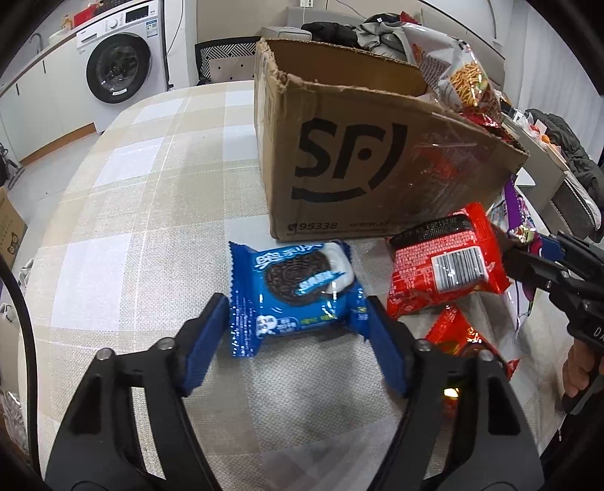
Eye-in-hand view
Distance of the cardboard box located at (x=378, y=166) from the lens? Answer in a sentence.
The depth of the cardboard box located at (x=378, y=166) is 0.117 metres.

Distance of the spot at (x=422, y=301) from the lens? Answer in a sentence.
The depth of the spot at (x=422, y=301) is 0.124 metres.

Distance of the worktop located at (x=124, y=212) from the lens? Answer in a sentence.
The depth of the worktop located at (x=124, y=212) is 0.166 metres.

